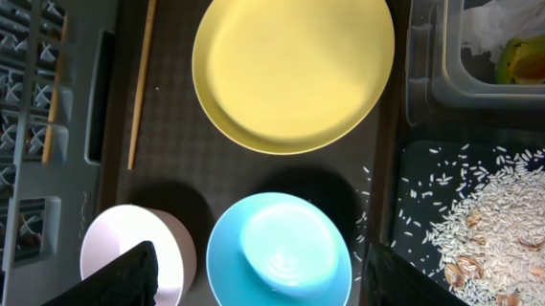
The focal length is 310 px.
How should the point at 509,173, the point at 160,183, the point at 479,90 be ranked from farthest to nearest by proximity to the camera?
the point at 160,183
the point at 509,173
the point at 479,90

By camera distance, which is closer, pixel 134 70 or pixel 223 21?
pixel 223 21

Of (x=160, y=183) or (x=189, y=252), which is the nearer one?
(x=189, y=252)

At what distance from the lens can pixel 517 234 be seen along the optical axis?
0.776ft

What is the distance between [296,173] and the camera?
0.292 m

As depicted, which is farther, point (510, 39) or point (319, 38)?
point (319, 38)

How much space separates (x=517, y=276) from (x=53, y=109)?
0.419 metres

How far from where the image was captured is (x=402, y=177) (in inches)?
10.56

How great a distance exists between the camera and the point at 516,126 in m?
0.246

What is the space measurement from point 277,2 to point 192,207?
0.726 feet

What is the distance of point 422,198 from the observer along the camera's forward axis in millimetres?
263

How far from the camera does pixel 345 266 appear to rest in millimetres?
244

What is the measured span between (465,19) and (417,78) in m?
0.052

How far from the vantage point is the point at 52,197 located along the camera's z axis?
0.954ft

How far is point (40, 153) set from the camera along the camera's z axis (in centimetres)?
27.7

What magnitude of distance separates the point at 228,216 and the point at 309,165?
87 millimetres

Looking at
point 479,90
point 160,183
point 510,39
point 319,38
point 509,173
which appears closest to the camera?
point 479,90

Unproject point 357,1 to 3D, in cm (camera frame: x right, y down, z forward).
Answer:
(7.3, -13.1, 27.2)

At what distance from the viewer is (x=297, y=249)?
284 mm

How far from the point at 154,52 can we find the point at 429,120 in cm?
28.4

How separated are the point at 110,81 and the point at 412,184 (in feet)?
1.074

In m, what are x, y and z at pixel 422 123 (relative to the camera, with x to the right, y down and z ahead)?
(0.125, -0.024, 0.264)

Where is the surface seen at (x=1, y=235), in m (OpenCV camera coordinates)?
(-0.352, 0.108, 0.382)
